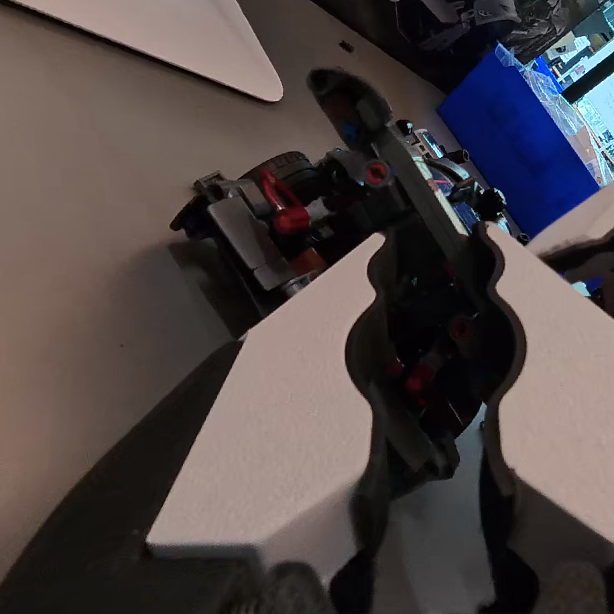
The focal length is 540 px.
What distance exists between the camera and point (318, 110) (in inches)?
14.27

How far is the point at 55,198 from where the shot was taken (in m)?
0.19

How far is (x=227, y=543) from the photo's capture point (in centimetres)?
6.8

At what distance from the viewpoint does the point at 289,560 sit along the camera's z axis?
2.67 inches

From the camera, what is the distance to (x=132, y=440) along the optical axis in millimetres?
85

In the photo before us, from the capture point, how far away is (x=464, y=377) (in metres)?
0.16

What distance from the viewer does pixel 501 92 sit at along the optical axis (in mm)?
560
